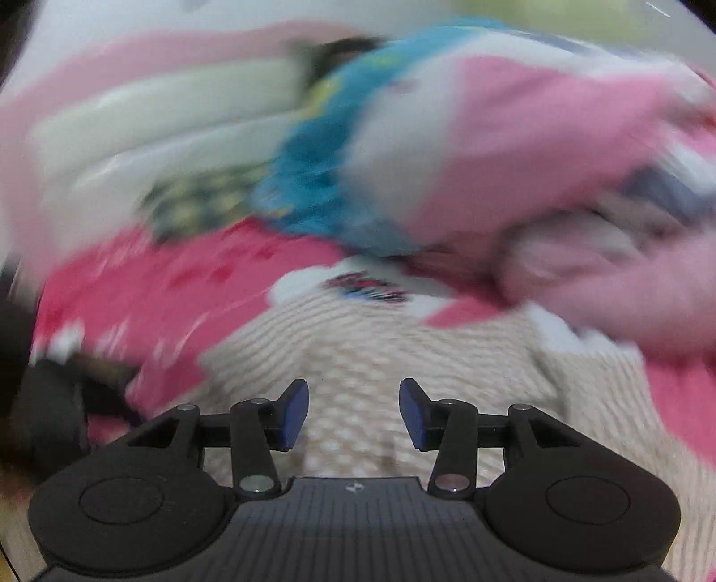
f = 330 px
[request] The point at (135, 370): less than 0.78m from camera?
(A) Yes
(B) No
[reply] A
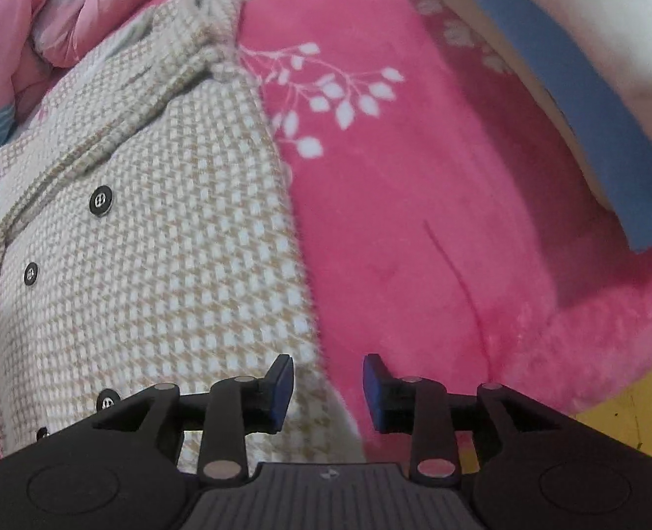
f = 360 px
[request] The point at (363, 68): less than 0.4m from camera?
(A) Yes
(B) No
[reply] A
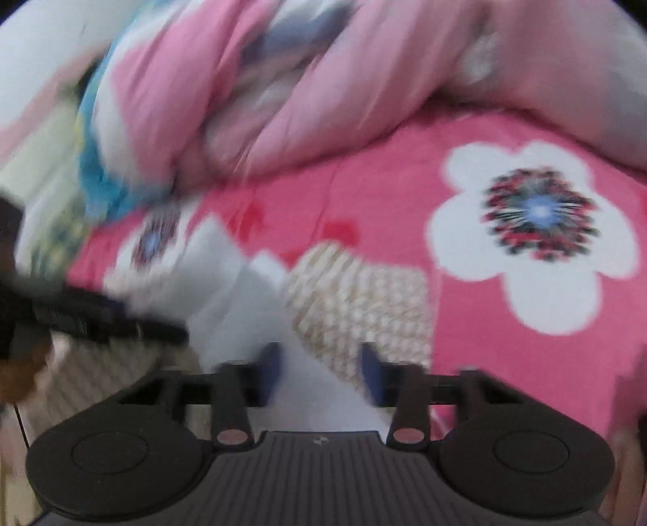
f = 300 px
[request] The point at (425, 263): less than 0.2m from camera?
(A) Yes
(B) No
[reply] B
